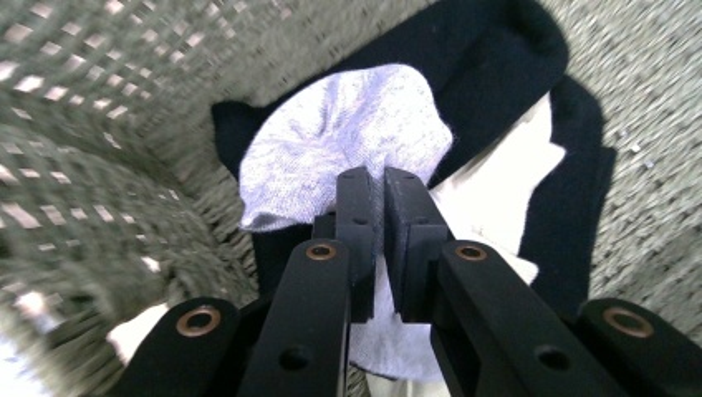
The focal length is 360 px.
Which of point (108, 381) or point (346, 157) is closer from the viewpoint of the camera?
point (108, 381)

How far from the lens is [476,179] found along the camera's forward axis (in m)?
0.151

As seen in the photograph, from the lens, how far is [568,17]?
17.2 centimetres

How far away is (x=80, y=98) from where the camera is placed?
0.455ft

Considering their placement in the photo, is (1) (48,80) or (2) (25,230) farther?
(1) (48,80)

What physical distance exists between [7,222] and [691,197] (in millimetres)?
256

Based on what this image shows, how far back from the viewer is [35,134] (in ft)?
0.369

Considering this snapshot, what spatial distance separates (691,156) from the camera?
0.554ft

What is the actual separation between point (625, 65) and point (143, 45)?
0.216 metres

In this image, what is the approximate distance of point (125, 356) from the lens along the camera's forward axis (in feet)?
0.279

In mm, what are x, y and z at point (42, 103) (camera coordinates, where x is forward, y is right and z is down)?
(124, -108, -33)

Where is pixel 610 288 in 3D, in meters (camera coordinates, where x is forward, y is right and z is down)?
(0.171, 0.124, 0.043)

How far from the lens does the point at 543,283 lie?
160 mm

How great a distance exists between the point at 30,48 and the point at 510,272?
0.151m

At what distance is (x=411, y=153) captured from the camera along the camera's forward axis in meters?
0.133

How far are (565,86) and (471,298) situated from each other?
12.9cm

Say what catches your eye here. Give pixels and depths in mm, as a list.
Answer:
- black sock (497, 50): 150 mm
- basket (100, 106): 149 mm
- grey sock (348, 141): 136 mm

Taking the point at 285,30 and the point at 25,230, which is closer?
the point at 25,230
